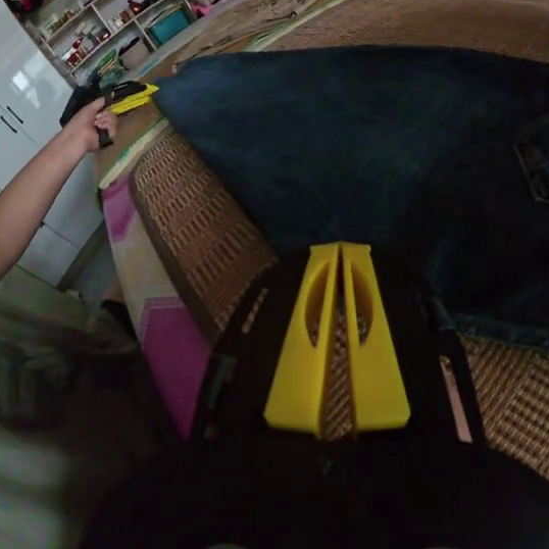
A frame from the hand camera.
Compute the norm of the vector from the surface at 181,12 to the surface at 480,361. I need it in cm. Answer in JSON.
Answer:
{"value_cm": 365.0}
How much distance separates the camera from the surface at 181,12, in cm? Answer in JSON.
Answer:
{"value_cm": 222.5}
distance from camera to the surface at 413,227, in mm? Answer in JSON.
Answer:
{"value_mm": 225}
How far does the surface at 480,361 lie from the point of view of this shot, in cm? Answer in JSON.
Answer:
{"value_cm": 18.5}
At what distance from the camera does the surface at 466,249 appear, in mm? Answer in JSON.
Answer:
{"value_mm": 190}
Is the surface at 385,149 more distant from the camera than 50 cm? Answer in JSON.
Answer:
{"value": false}
